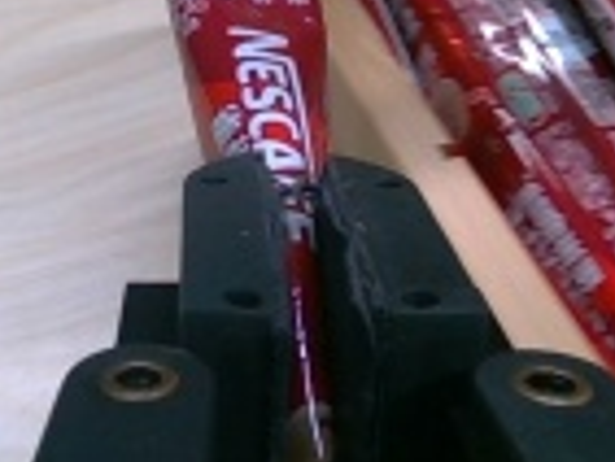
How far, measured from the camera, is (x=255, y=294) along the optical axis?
8.1 cm

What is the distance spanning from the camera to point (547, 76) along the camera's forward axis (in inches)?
7.83

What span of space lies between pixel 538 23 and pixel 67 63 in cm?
13.7

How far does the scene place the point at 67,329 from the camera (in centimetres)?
22.2

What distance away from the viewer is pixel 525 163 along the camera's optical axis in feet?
0.602

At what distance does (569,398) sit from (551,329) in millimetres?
84

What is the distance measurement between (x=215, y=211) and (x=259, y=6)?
53mm

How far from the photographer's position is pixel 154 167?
0.836ft

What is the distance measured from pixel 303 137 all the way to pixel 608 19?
10.6cm

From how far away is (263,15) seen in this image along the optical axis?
13.7cm

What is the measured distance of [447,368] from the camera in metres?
0.080

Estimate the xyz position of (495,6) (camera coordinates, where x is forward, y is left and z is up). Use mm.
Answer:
(207, -40, 49)

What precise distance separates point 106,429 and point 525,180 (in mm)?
131

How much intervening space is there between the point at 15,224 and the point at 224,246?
162 mm

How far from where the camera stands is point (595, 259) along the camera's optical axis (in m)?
0.173

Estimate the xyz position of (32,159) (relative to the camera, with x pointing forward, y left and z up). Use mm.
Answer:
(249, 75, 19)

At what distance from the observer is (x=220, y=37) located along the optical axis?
0.131 meters

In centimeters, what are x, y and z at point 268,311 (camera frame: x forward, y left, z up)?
(7.9, 0.3, -0.7)
